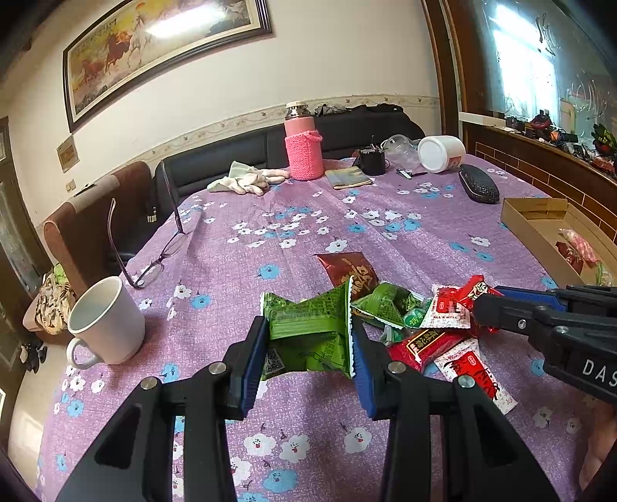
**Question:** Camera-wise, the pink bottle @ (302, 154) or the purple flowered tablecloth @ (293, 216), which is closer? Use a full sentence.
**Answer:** Looking at the pink bottle @ (302, 154) and the purple flowered tablecloth @ (293, 216), the camera sits closer to the purple flowered tablecloth.

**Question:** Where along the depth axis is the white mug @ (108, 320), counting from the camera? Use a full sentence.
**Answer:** The camera's distance to the white mug @ (108, 320) comes out to 0.154 metres.

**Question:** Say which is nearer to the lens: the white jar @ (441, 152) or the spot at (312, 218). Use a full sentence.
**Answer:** Checking the white jar @ (441, 152) against the spot at (312, 218), the one with less depth is the spot at (312, 218).

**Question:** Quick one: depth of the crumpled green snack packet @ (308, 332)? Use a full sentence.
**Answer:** The camera is separated from the crumpled green snack packet @ (308, 332) by 0.105 metres.

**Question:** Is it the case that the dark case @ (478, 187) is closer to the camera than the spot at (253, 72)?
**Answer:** Yes.

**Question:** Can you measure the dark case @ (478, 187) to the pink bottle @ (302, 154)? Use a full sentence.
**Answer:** The segment joining the dark case @ (478, 187) and the pink bottle @ (302, 154) has a length of 0.367 metres.

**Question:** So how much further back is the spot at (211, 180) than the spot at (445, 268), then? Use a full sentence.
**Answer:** The difference in camera distance, the spot at (211, 180) minus the spot at (445, 268), is 1.141 metres.

